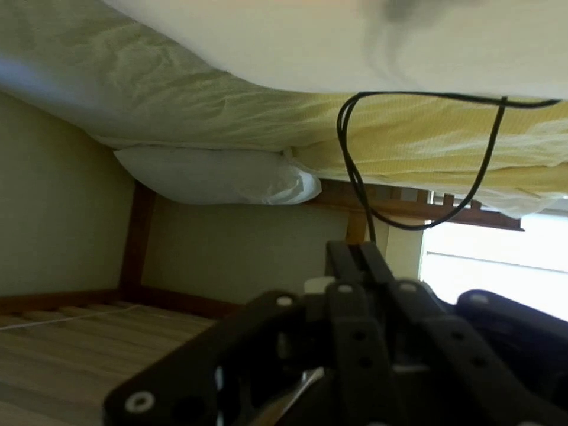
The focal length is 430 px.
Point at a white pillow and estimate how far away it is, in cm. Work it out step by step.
Location: (199, 176)
Endpoints: (130, 172), (319, 181)
Size in pixels = √((319 - 130)² + (181 - 172)²) = 189 px
Actual size ≈ 64.3 cm
Distance = focal length × actual size / size in pixels = 430 × 64.3 / 189 = 146.3 cm
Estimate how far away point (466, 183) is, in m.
1.078
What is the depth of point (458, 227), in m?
1.621
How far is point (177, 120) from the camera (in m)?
1.121
